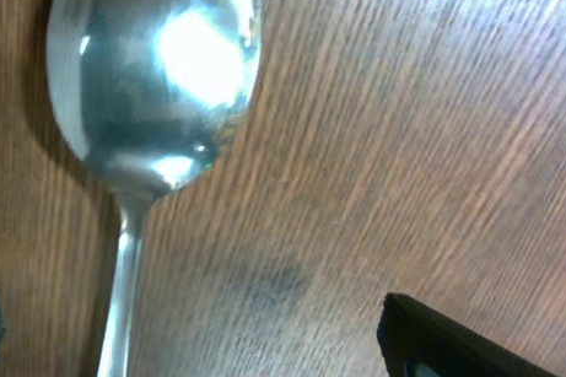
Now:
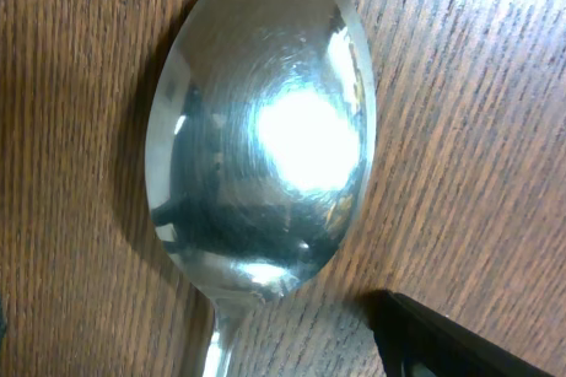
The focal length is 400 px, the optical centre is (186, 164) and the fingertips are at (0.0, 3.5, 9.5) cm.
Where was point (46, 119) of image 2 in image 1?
out of view
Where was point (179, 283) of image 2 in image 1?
[94, 188]
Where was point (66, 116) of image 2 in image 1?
out of view
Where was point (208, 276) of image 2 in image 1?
[118, 179]
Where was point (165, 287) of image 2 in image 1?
[81, 194]
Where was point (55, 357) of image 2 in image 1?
out of view
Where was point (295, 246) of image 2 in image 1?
[191, 150]
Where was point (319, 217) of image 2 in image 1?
[211, 130]
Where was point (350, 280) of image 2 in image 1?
[251, 187]
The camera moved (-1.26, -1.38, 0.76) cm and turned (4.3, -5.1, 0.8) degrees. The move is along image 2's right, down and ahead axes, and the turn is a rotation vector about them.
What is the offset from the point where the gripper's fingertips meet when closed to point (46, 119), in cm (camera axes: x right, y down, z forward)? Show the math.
In image 1: out of view, so can't triangulate
Depth ≈ 8.2 cm
Right of the camera = (x - centre x) × depth / focal length = (46 - 186) × 8.2 / 400 = -2.9 cm
Down from the camera = (y - centre y) × depth / focal length = (119 - 164) × 8.2 / 400 = -0.9 cm
From the fingertips = (right, down, depth) - fingertips = (-2.9, -0.9, 8.2) - (0.0, 3.5, 9.5) = (-2.9, -4.4, -1.3) cm
Between the fingers? no
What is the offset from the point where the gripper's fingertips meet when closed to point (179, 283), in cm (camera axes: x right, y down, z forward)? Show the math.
In image 1: (94, 188)
Lens distortion: small
Corrected for the turn = (94, 188) rotated by (-4.3, 5.1, -0.8) degrees = (131, 219)
Shift in y = 219 - 283 = -64 px
Pixels from centre = 219 - 164 = 55 px
Depth = (focal length × move down - pixels from centre × move ahead) / shift = (400 × (-1.38) - 55 × 0.76) / (-64) = (-552 - 41.8) / (-64) = -593.8 / (-64) = 9.3 cm
Right of the camera = (x - centre x) × depth / focal length = (179 - 186) × 9.3 / 400 = -0.2 cm
Down from the camera = (y - centre y) × depth / focal length = (283 - 164) × 9.3 / 400 = 2.8 cm
From the fingertips = (right, down, depth) - fingertips = (-0.2, 2.8, 9.3) - (0.0, 3.5, 9.5) = (-0.2, -0.7, -0.2) cm
Between the fingers? yes
